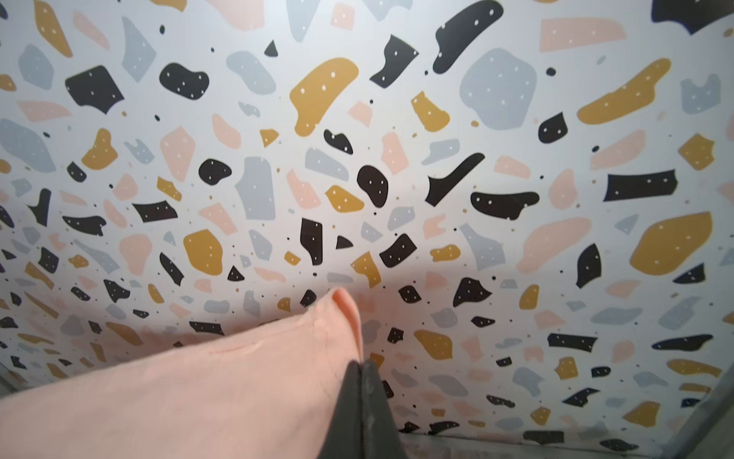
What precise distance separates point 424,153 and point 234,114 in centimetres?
18.4

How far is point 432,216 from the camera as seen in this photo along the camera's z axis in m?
0.27

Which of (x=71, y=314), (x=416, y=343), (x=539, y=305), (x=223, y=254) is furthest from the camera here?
(x=71, y=314)

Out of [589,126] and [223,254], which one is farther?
[223,254]

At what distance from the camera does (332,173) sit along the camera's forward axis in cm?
26.0

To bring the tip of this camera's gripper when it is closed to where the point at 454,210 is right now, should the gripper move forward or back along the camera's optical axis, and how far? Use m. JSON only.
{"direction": "forward", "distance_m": 0.164}

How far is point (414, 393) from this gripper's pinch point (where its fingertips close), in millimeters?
364

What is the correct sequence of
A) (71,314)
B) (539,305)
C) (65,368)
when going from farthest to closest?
(65,368) > (71,314) > (539,305)

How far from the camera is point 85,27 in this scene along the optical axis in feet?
0.76

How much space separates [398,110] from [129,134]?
0.28 m

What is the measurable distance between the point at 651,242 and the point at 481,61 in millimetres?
229

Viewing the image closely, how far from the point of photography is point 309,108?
0.773 feet

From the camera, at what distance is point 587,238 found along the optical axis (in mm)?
252

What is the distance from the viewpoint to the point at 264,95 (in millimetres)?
237

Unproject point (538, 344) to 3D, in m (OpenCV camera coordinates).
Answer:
(0.218, 0.135, 0.318)

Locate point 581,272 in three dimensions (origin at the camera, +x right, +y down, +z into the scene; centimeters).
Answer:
(22.8, 4.4, 26.8)

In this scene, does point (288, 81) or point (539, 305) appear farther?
point (539, 305)

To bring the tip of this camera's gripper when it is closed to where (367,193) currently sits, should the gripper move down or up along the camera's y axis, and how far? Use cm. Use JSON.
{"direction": "up", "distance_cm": 8.2}

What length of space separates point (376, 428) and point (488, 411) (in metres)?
0.43

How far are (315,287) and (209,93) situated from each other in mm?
226

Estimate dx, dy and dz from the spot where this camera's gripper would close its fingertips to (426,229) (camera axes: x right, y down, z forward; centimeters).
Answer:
(6.9, -4.8, 17.8)

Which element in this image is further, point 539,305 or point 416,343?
point 416,343

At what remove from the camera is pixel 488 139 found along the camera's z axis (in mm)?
226

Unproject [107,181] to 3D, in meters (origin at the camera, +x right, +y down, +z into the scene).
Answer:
(-0.294, -0.049, 0.298)

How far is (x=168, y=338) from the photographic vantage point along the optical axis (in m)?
0.42

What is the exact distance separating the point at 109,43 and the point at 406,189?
0.981 feet

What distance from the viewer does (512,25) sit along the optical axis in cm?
19.0
